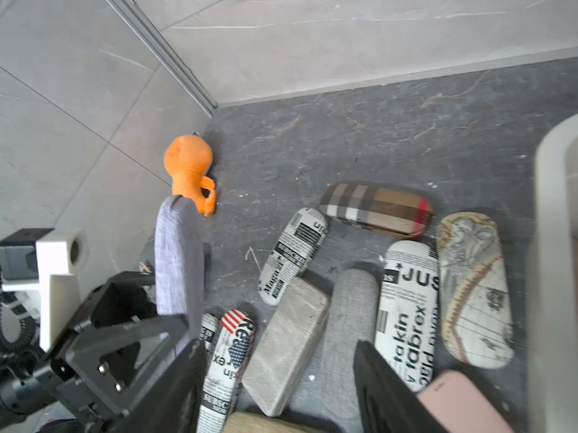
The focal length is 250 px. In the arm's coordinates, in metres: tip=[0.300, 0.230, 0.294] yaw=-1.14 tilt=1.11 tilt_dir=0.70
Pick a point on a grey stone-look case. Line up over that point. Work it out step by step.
Grey stone-look case: at (286, 345)
Spot straight below the gripper: (393, 377)
Offset right in the picture ≈ -0.126 m
Offset up in the picture ≈ 0.033 m
Picture right, in the arm's axes = (cos(yaw), sin(yaw)) = (cos(-1.14), sin(-1.14)) = (0.418, -0.909)
Picture up, in the arm's axes = (-sin(yaw), cos(yaw)) = (0.909, 0.418)
Move = offset right × picture right + offset up × picture up = -0.126 × (0.418, -0.909) + 0.033 × (0.909, 0.418) = (-0.023, 0.128) m
Goal = tip + move = (0.300, 0.230) + (-0.023, 0.128) = (0.277, 0.358) m
Distance to move = √((-0.023)² + 0.128²) = 0.130 m
Lined up already (within 0.02 m)? 0.130 ≥ 0.02, so no
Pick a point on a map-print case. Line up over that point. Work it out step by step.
Map-print case: at (475, 290)
Spot straight below the gripper: (393, 377)
Offset right in the picture ≈ 0.102 m
Offset up in the picture ≈ 0.072 m
Picture right, in the arm's axes = (cos(yaw), sin(yaw)) = (cos(-1.14), sin(-1.14)) = (0.418, -0.909)
Picture up, in the arm's axes = (-sin(yaw), cos(yaw)) = (0.909, 0.418)
Move = offset right × picture right + offset up × picture up = 0.102 × (0.418, -0.909) + 0.072 × (0.909, 0.418) = (0.108, -0.063) m
Goal = tip + move = (0.300, 0.230) + (0.108, -0.063) = (0.408, 0.167) m
Distance to move = √(0.108² + (-0.063)²) = 0.125 m
Lined up already (within 0.02 m)? 0.125 ≥ 0.02, so no
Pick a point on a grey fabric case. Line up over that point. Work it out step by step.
Grey fabric case: at (349, 314)
Spot straight below the gripper: (393, 377)
Offset right in the picture ≈ -0.034 m
Offset up in the picture ≈ 0.062 m
Picture right, in the arm's axes = (cos(yaw), sin(yaw)) = (cos(-1.14), sin(-1.14)) = (0.418, -0.909)
Picture up, in the arm's axes = (-sin(yaw), cos(yaw)) = (0.909, 0.418)
Move = offset right × picture right + offset up × picture up = -0.034 × (0.418, -0.909) + 0.062 × (0.909, 0.418) = (0.042, 0.057) m
Goal = tip + move = (0.300, 0.230) + (0.042, 0.057) = (0.342, 0.287) m
Distance to move = √(0.042² + 0.057²) = 0.071 m
Lined up already (within 0.02 m)? 0.071 ≥ 0.02, so no
